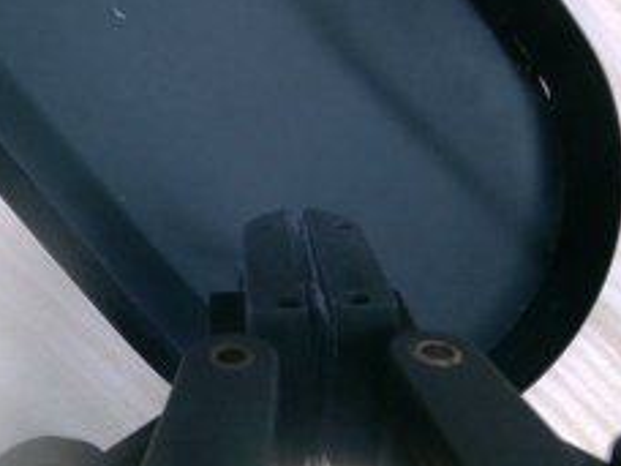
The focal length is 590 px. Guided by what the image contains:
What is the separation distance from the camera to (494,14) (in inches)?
7.85

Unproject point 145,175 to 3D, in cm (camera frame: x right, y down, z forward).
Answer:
(-5.4, -1.9, 19.0)

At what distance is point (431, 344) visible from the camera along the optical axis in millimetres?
78

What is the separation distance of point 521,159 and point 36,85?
161mm

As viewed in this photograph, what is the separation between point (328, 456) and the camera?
0.089m

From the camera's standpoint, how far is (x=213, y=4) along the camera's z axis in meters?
0.188

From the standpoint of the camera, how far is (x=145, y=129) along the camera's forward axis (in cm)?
18.8

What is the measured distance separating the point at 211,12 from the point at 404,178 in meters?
0.084

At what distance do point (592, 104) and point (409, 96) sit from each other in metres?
0.053

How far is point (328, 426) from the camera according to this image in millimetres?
87

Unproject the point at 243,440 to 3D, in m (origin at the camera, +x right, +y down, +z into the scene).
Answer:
(-0.007, 0.021, 0.060)

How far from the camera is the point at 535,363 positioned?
0.606ft

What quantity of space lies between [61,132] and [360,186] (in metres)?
0.100

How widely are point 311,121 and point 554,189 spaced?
0.084 meters

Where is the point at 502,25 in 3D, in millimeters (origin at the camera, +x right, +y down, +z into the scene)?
(62, -68, 200)

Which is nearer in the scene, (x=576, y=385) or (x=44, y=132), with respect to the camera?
(x=44, y=132)

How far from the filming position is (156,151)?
18.9 centimetres

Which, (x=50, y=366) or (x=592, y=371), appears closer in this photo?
(x=50, y=366)

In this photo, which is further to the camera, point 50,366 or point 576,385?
point 576,385

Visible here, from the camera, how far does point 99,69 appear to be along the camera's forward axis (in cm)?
18.5

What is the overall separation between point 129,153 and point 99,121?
0.014 m
